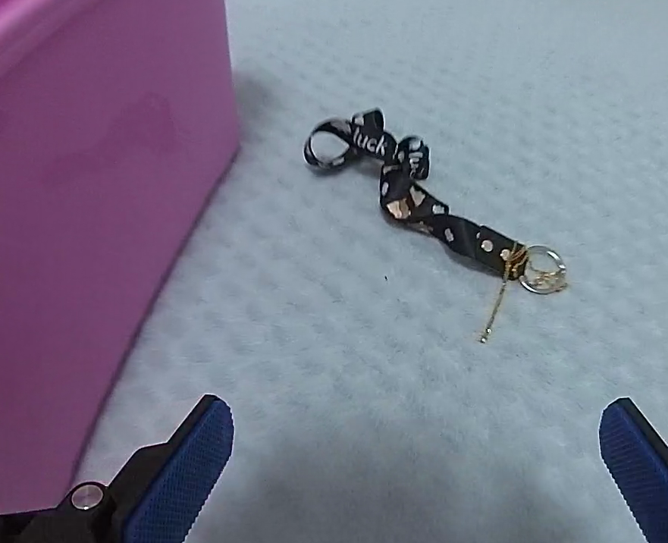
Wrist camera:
Q: I'd like the distance from the camera to the spot at pixel (327, 95). No need to be exact. Say it as you would aloud.
A: Thirty-six centimetres.
Q: For this image, determine the depth of the spot at pixel (308, 62). No need to be exact. Say it as you would aloud.
A: Thirty-nine centimetres.
Q: Where along the depth axis is the spot at pixel (534, 495), counting from the camera? No need to be exact. Say it as you would aloud.
A: Eighteen centimetres.
Q: Estimate how far from the lens the spot at pixel (422, 375) is. No need to be exact. Say it as you would aloud.
A: Twenty-two centimetres.
Q: Quick sanity check: the spot at pixel (613, 279) more than 10 centimetres out from the camera?
A: Yes.
Q: Tell me the distance between the spot at pixel (613, 279) and the spot at pixel (308, 62). No need to be exact. Say it as you would aloud.
A: Thirty-one centimetres.
Q: The spot at pixel (265, 38): how much farther than the spot at pixel (411, 521)? No need to be exact. Say it as you would aloud.
A: Twenty-four centimetres.
